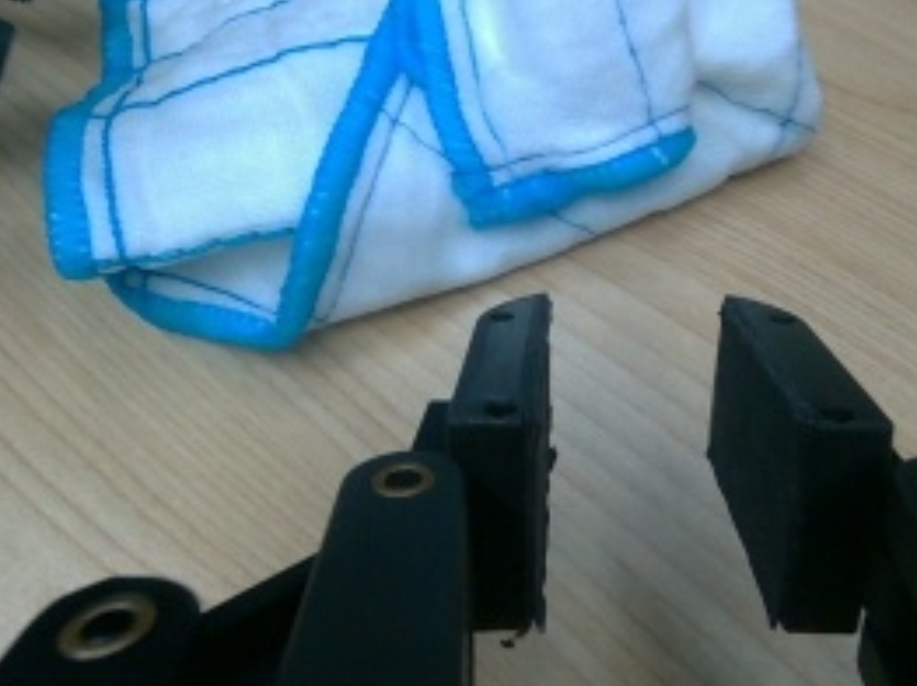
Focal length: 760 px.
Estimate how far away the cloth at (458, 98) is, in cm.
15.3
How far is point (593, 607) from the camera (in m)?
0.13
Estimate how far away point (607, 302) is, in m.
0.17
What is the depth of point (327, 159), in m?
0.15
